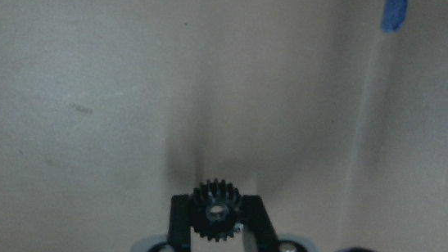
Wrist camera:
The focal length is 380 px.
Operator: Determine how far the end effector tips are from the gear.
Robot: 0.6 in
